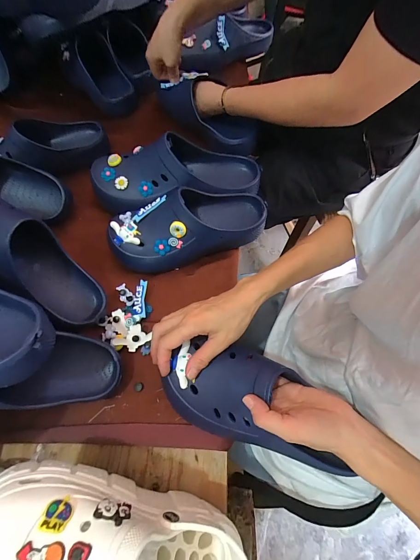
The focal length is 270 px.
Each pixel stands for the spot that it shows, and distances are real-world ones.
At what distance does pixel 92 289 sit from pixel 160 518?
303 millimetres

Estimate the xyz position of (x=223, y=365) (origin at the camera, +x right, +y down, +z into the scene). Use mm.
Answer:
(16, 103, 330)

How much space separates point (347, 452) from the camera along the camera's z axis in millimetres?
264

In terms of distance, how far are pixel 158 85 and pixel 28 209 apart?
388mm

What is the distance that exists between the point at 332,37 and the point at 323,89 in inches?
5.23

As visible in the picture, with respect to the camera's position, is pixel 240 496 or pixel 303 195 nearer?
pixel 240 496

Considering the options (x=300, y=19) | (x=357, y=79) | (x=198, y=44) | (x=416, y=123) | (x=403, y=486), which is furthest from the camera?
(x=300, y=19)

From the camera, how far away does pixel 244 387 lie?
0.992 feet

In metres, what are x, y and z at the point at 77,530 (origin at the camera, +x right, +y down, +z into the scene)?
(-0.104, 0.198, 0.217)

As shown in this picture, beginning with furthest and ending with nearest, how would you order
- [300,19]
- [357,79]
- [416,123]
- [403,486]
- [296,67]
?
[300,19]
[296,67]
[416,123]
[357,79]
[403,486]

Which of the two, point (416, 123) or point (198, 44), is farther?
point (198, 44)

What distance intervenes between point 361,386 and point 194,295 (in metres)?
0.263

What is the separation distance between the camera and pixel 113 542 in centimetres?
20.9

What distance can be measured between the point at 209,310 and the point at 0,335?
0.220 meters

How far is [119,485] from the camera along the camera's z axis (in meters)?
0.279

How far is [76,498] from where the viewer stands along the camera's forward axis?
235 mm

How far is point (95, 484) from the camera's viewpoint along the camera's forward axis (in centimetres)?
26.3

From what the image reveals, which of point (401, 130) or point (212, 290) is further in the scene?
point (401, 130)

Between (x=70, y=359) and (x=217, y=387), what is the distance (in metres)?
0.208

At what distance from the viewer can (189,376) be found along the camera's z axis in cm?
32.5

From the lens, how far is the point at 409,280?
0.898 feet

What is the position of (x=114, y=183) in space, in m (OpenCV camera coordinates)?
(-0.169, -0.170, 0.487)

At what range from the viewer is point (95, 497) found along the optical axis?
244 mm
